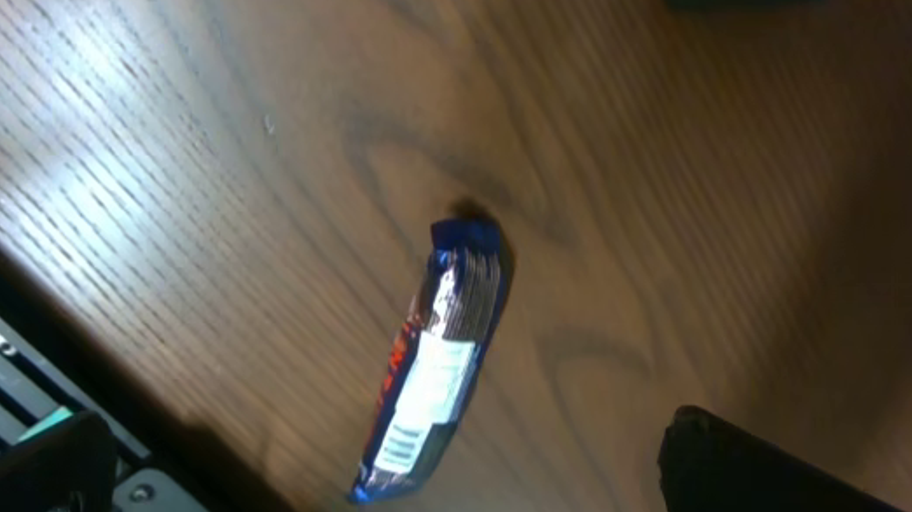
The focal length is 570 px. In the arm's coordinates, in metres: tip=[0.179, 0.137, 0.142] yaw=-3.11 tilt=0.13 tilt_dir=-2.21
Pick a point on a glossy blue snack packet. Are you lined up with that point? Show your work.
Glossy blue snack packet: pixel (444, 336)
Spot straight below the gripper: (354, 208)
Gap right in the picture ≈ 0.035 m
Gap up in the picture ≈ -0.048 m
Picture right, in the arm's axes = (cos(yaw), sin(yaw)) = (cos(-3.11), sin(-3.11)) = (-1.000, -0.032)
Picture up, in the arm's axes = (-sin(yaw), cos(yaw)) = (0.032, -1.000)
Move = gap right × picture right + gap up × picture up = 0.035 × (-1.000, -0.032) + (-0.048) × (0.032, -1.000) = (-0.037, 0.047) m
Goal = tip + move = (0.179, 0.137) + (-0.037, 0.047) = (0.142, 0.184) m
Distance to move = √((-0.037)² + 0.047²) = 0.060 m
Lined up (within 0.02 m)? 0.060 ≥ 0.02, so no
